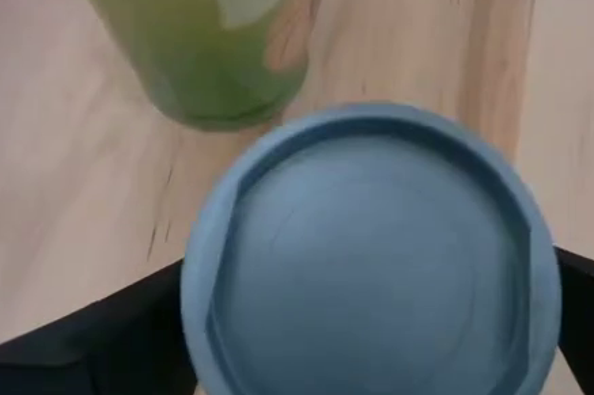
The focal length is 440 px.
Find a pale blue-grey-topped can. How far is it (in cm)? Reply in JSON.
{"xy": [370, 276], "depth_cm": 8.1}
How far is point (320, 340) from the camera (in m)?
0.078
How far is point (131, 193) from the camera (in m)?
0.158
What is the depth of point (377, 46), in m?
0.184
